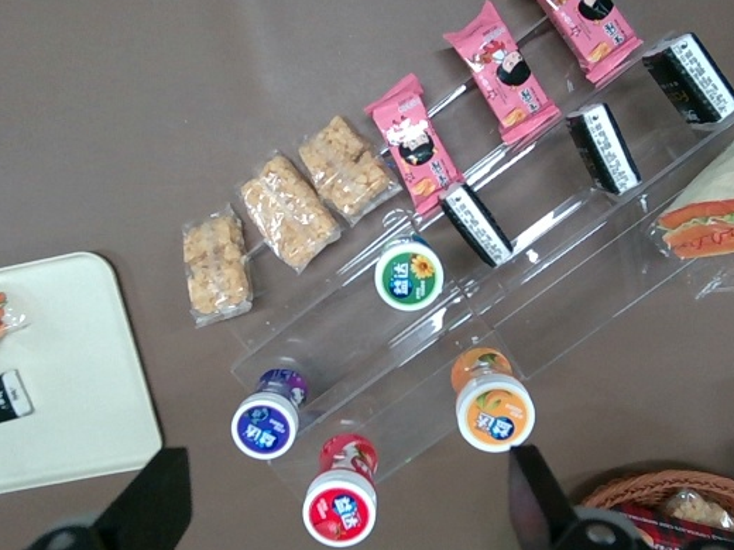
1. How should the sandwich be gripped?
Gently, without squashing it
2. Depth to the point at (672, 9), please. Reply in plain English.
Its depth is about 53 centimetres.
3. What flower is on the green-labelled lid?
A yellow sunflower
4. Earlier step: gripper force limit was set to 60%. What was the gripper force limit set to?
The gripper force limit was set to 60%.
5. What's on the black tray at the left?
The tray is white, not black; it holds a black-and-white packet and part of another wrapped item
